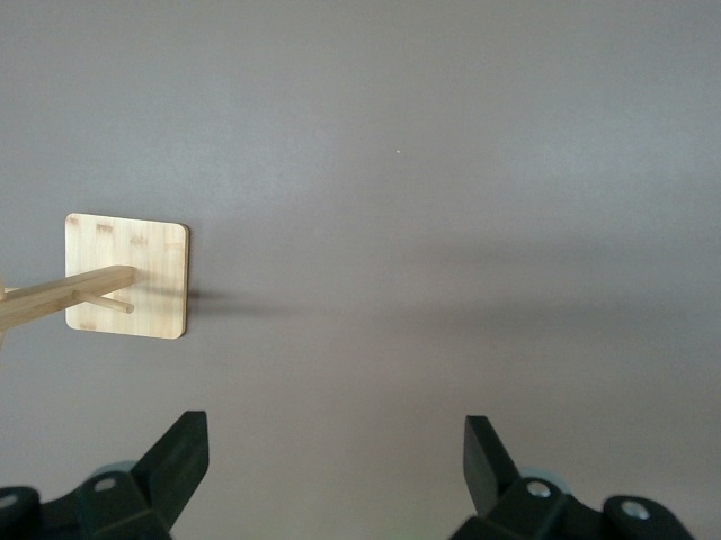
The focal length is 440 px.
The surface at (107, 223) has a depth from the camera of 22.7 in.
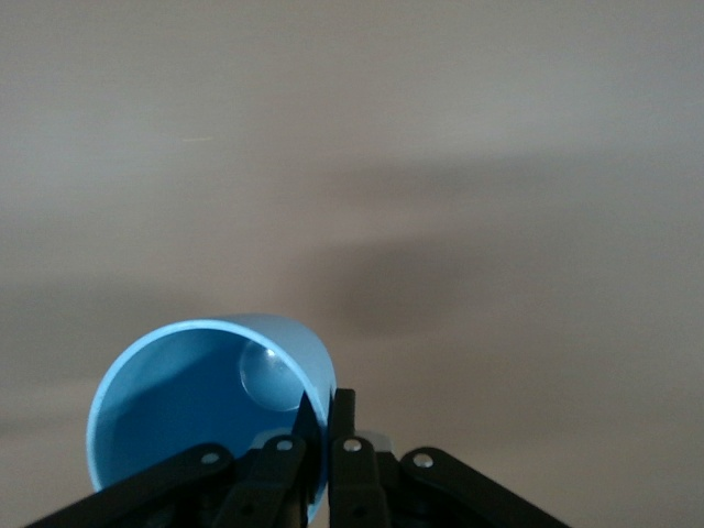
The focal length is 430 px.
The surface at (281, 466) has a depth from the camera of 4.4 in.
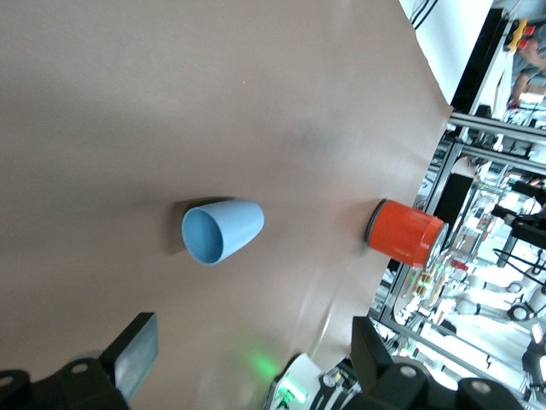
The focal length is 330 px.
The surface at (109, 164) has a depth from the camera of 13.3 in.
